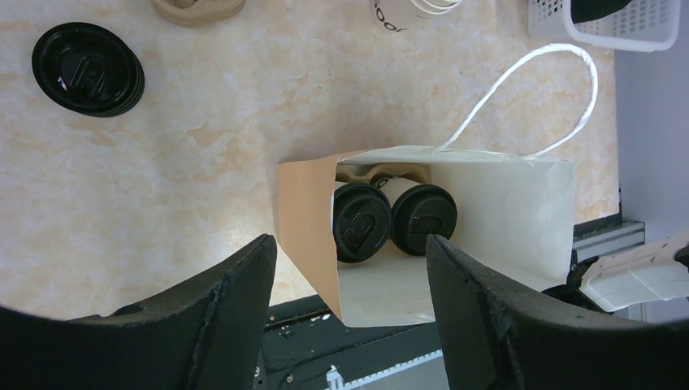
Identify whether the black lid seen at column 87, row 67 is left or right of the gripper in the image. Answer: left
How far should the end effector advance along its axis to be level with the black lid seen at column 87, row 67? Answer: 25.8 cm
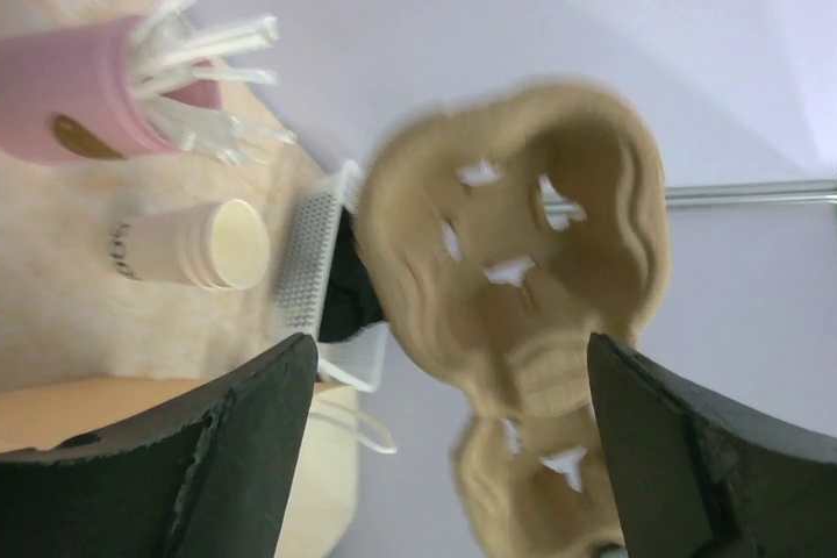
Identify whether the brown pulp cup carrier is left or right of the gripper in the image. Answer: right
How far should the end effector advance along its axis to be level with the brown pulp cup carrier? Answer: 2.5 cm
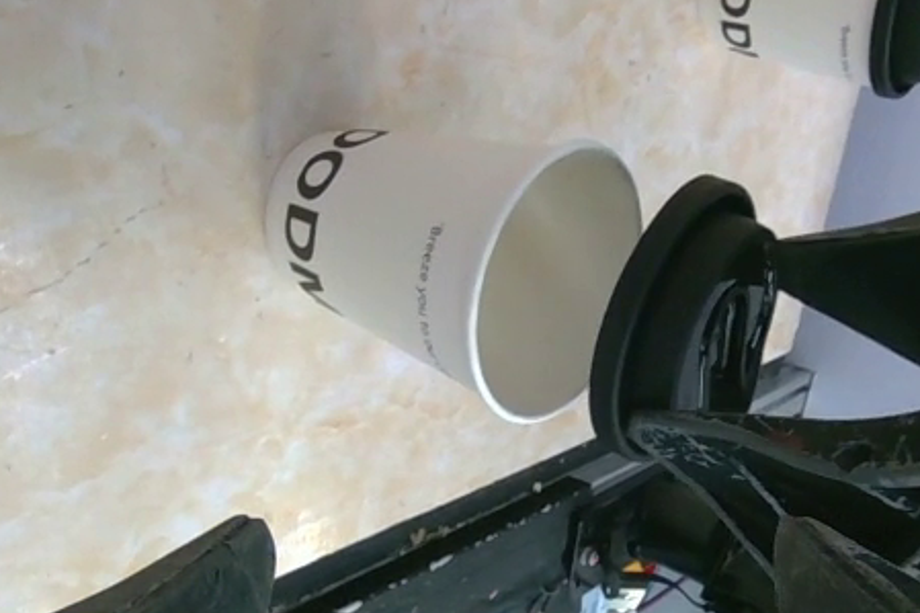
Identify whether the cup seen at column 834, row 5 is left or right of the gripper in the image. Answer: right
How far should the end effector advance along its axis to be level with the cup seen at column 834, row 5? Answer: 35.4 cm
